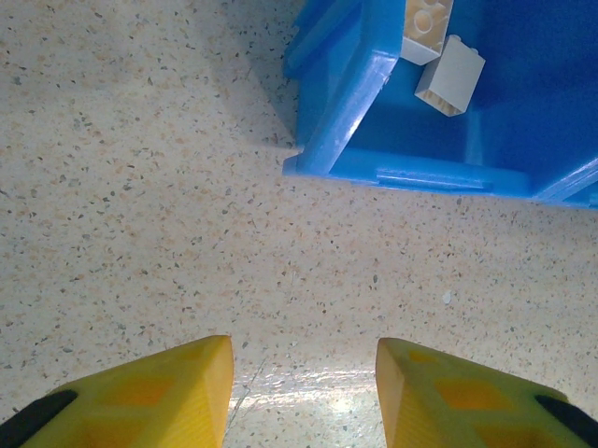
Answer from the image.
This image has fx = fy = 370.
In camera coordinates, pixel (276, 187) has a depth of 218mm.
Pixel (254, 236) and the containers located at (347, 113) are 107mm apart.
Comparing how far the containers located at (347, 113) and pixel (579, 326) are from the camera, the nearer is the containers located at (347, 113).
The distance between the lens and pixel (501, 286) is 282mm.
From where the picture was taken, pixel (173, 320) is about 206mm away.
The estimated depth of pixel (254, 236) from the camera is 217mm.
